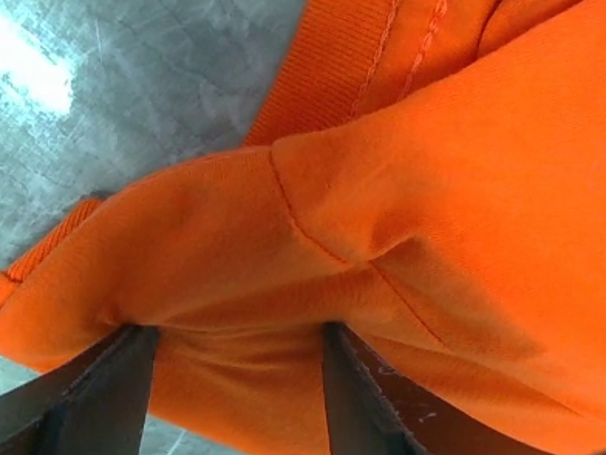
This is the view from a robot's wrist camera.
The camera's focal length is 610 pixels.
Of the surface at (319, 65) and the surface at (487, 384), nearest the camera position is the surface at (319, 65).
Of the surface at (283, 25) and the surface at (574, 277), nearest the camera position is the surface at (283, 25).
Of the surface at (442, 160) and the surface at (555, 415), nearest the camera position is the surface at (442, 160).
